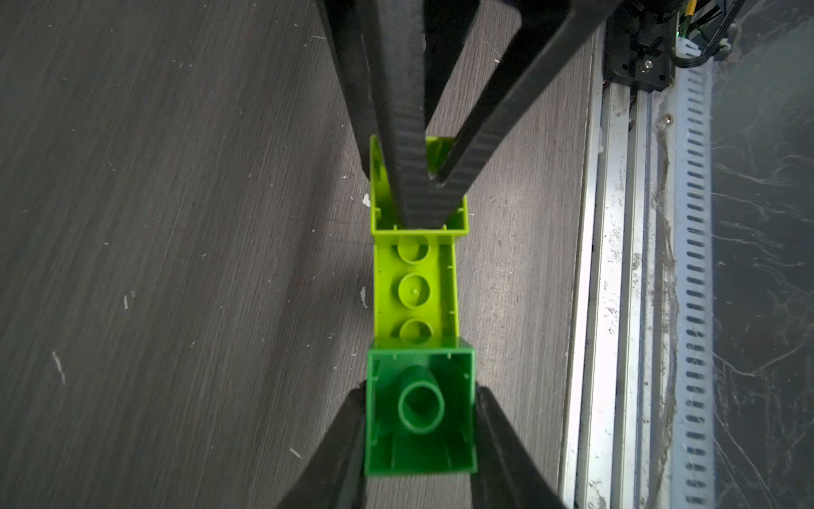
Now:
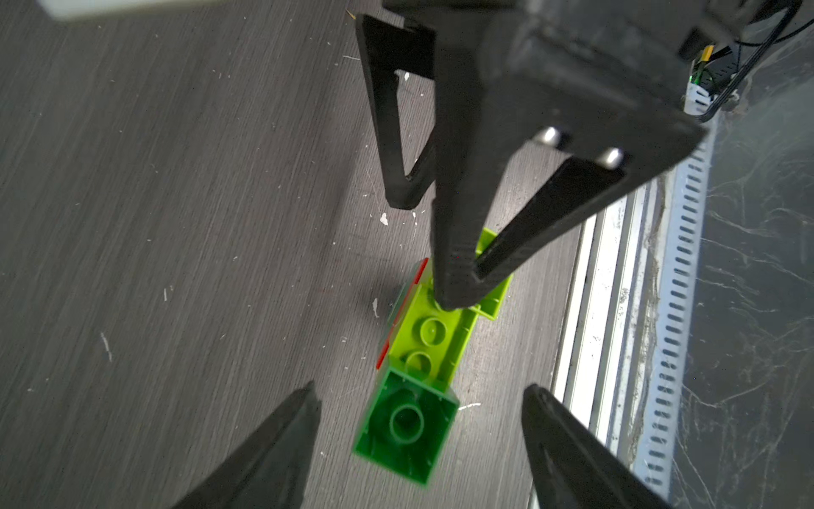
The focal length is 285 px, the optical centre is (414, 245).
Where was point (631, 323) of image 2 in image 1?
[648, 291]
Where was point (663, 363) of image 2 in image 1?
[688, 331]
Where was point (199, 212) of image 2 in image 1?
[162, 209]
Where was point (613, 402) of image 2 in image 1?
[639, 380]
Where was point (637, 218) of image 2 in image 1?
[640, 178]
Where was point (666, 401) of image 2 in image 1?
[697, 374]
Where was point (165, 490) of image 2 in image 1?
out of view
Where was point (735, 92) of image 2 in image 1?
[726, 41]
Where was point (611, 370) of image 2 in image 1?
[633, 344]
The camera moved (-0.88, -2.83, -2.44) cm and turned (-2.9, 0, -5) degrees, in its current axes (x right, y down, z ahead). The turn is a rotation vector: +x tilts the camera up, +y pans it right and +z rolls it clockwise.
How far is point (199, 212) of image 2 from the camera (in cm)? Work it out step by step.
Match in image 1: (162, 209)
Lens distortion: small
Without the rotation = (162, 209) rotated by (2.9, 0, 5) degrees = (164, 172)
Shift in y = 172 - 212 = -40 px
Pixels from centre = 172 - 245 = -73 px
Depth = (focal length × move down - pixels from centre × move ahead) / shift = (285 × (-2.83) - (-73) × (-2.44)) / (-40) = (-806.55 - 178.12) / (-40) = -984.67 / (-40) = 24.6 cm
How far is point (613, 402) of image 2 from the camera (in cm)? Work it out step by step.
Match in image 1: (639, 380)
Lens distortion: small, but non-square pixels can throw off triangulation
Estimated depth ≈ 26.6 cm
